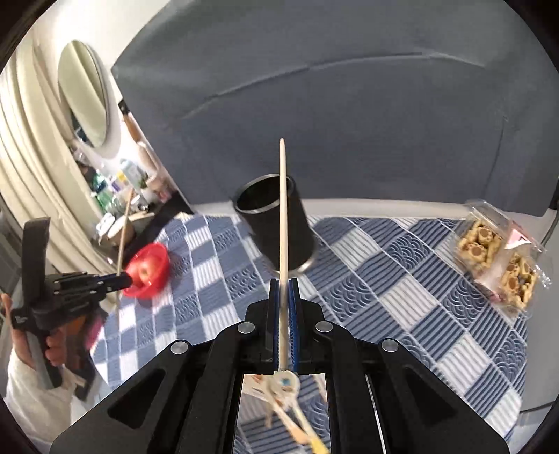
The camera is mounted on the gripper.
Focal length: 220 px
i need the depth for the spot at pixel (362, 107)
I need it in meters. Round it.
about 0.31 meters
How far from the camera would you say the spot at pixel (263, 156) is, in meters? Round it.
about 0.48 meters
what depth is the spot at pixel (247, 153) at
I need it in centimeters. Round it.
about 49 centimeters
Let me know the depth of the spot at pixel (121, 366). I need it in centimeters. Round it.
about 34 centimeters
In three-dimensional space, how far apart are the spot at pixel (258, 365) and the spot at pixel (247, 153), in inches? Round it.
about 19 inches
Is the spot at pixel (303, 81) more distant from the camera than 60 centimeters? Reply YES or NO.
NO
